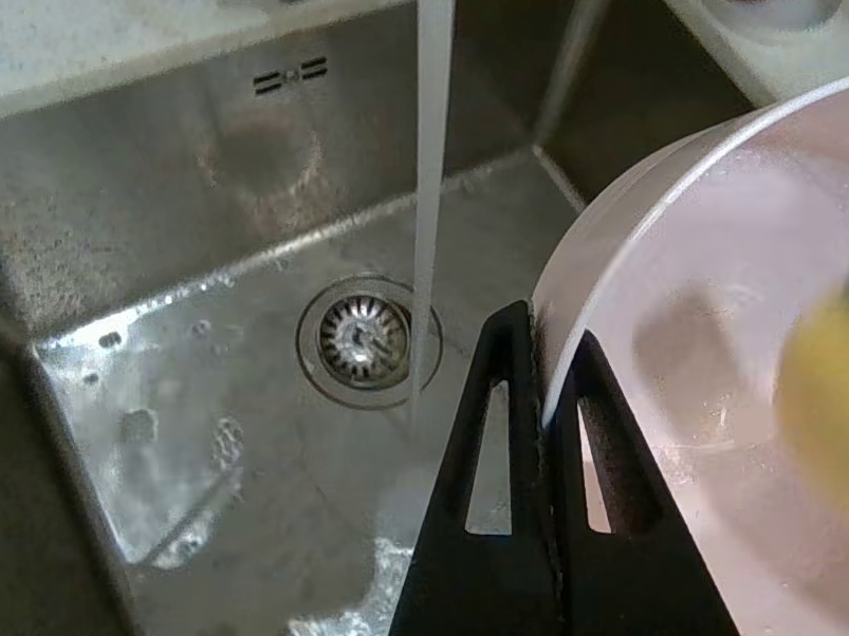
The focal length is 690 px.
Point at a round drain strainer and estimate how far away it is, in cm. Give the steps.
Location: (357, 316)
Endpoints: (354, 278), (354, 406)
Apparent size = 406 - 278 = 128 px
Physical size ~ 11.0 cm
Depth = focal length * physical size / apparent size = 690 * 11.0 / 128 = 59.3 cm
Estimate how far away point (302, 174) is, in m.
0.509
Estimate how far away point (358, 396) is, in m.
0.550
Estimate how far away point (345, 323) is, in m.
0.567
